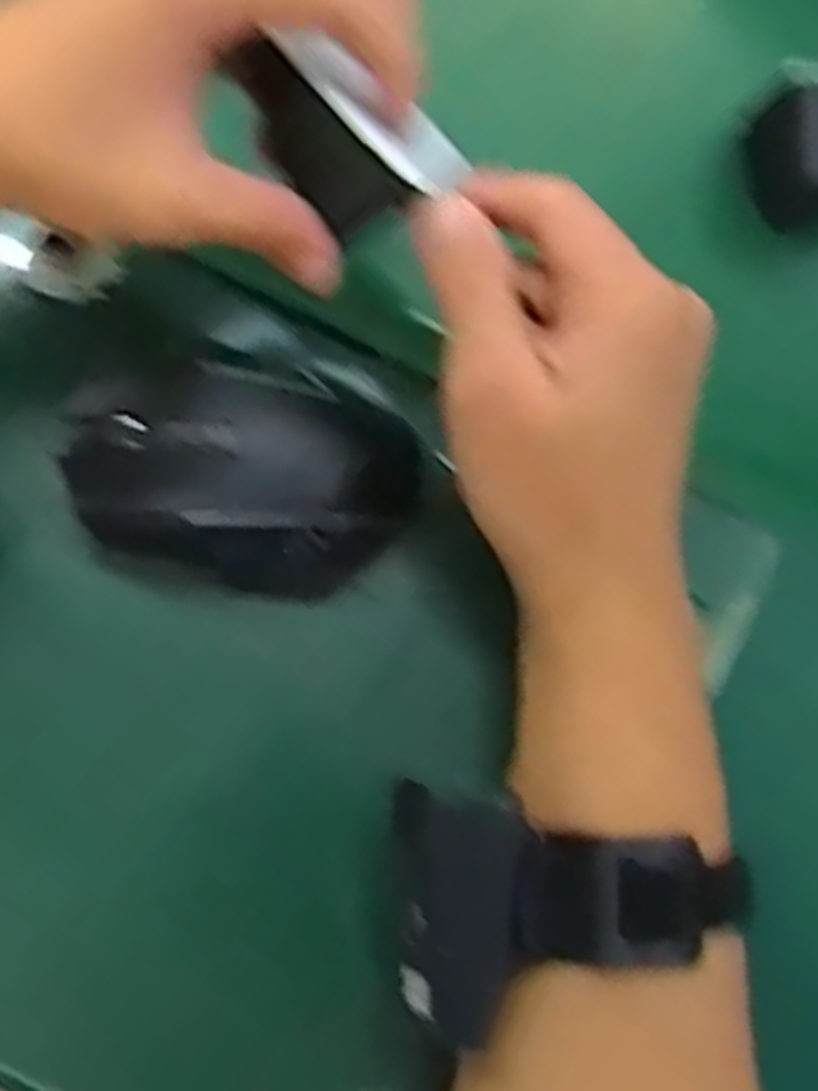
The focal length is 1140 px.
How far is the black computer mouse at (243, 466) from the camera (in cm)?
37.0
